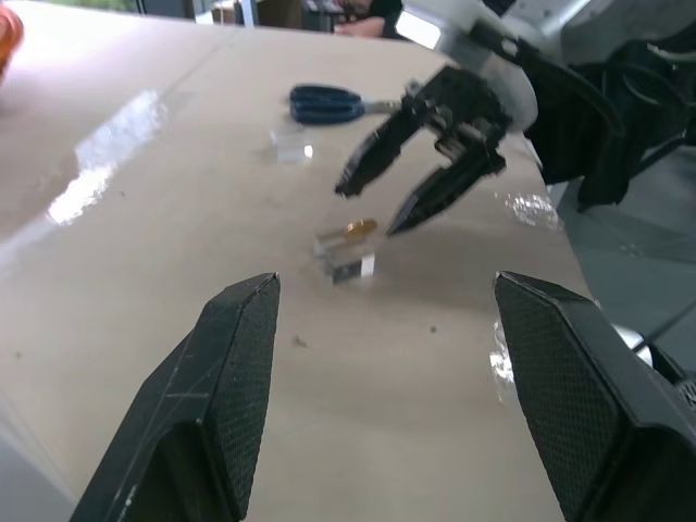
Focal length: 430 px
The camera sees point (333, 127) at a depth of 15.7 in.
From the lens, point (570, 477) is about 2.7 in away.
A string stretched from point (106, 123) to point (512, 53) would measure 13.3 in.
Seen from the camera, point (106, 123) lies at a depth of 14.8 in.
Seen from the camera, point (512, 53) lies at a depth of 8.5 in.
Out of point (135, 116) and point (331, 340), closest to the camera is point (331, 340).
